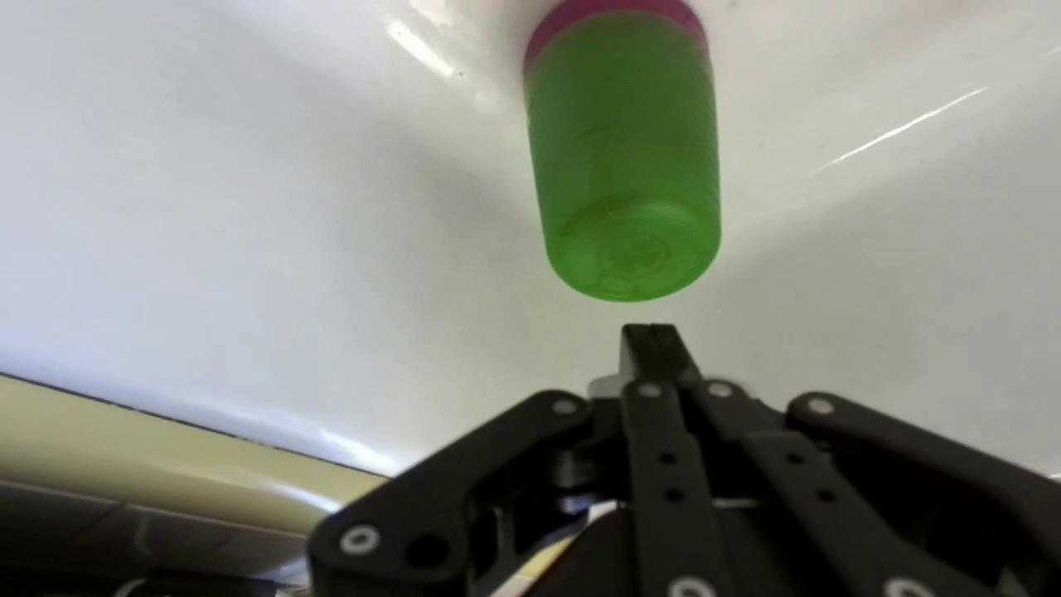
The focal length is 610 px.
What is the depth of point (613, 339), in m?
0.32
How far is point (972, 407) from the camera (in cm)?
25.1
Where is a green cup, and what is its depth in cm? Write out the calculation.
Pixel: (617, 69)
Opposite edges: (532, 156), (716, 141)
Apparent size = sqrt((716 - 532)^2 + (156 - 141)^2) = 185 px
True size ≈ 6.3 cm
Distance = focal length * true size / apparent size = 610 * 6.3 / 185 = 20.8 cm
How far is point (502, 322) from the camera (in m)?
0.27
